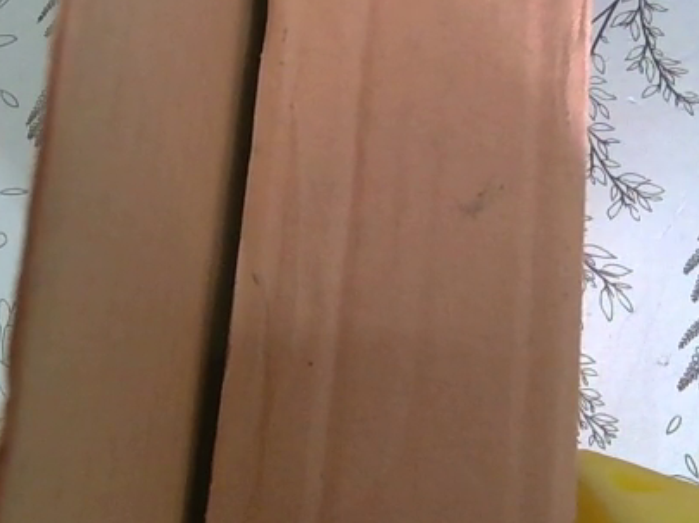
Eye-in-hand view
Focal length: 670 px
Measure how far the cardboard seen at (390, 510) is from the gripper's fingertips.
2.9 cm
